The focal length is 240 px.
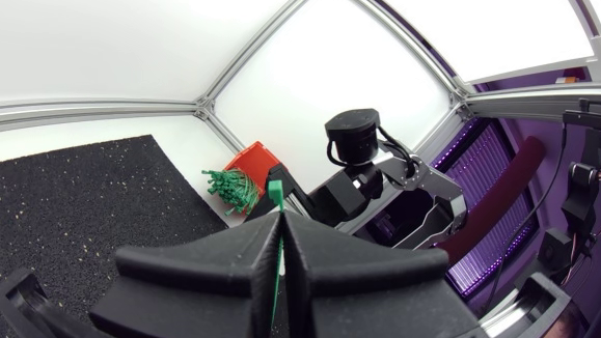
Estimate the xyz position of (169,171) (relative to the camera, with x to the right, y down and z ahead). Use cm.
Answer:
(-30.4, 1.0, 48.9)

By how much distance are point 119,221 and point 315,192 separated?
1.046 feet

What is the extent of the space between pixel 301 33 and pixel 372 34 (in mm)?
258

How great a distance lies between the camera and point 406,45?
2.306ft

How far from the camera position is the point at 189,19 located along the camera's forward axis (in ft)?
1.478

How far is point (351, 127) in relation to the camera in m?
0.266

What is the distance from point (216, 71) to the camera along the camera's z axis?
30.17 inches

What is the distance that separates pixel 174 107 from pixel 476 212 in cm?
242.3

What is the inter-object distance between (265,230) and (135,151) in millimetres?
501

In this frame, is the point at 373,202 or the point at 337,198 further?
the point at 373,202

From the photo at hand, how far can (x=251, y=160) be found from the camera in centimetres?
73.3

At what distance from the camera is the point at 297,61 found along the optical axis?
781mm

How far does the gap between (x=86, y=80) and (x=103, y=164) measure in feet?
0.646

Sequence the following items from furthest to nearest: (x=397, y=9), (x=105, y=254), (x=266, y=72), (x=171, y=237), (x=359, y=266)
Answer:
(x=266, y=72), (x=397, y=9), (x=171, y=237), (x=105, y=254), (x=359, y=266)

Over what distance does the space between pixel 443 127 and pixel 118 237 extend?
0.956m

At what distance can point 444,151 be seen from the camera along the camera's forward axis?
221.5cm

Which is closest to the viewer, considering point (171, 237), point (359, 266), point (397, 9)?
point (359, 266)

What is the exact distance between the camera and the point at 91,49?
275 millimetres

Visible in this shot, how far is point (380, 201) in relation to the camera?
2.664ft

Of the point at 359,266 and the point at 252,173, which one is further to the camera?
the point at 252,173

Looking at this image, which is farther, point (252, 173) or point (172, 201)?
point (252, 173)

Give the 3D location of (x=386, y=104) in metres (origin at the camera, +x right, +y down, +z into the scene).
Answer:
(0.306, -0.222, 0.767)

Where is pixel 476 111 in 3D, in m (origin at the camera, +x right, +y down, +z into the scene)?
(0.628, -0.186, 0.641)
